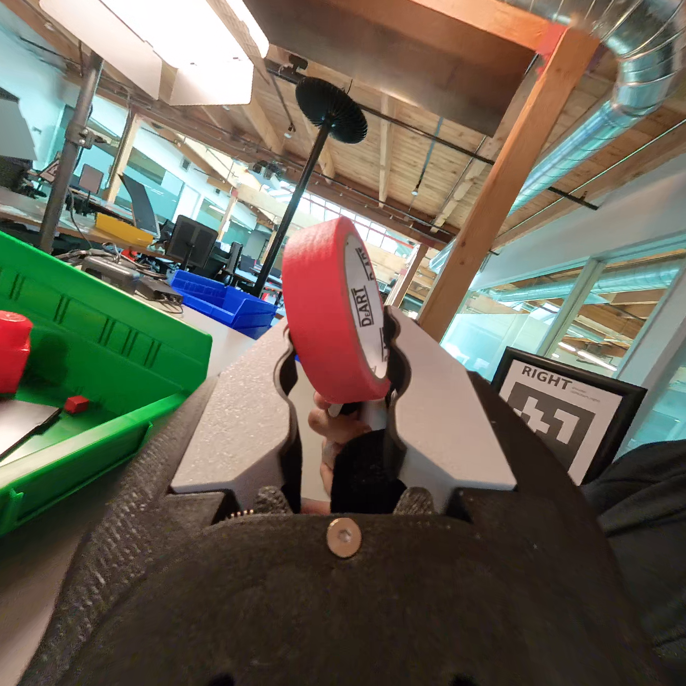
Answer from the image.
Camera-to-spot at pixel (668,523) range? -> 23.3 centimetres
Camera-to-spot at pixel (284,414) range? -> 7.9 centimetres
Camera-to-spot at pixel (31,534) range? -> 15.2 centimetres
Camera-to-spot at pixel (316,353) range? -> 11.4 centimetres
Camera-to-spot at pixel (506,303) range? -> 464.7 centimetres
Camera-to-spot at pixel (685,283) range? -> 170.5 centimetres
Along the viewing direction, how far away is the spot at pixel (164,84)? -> 63.3 centimetres
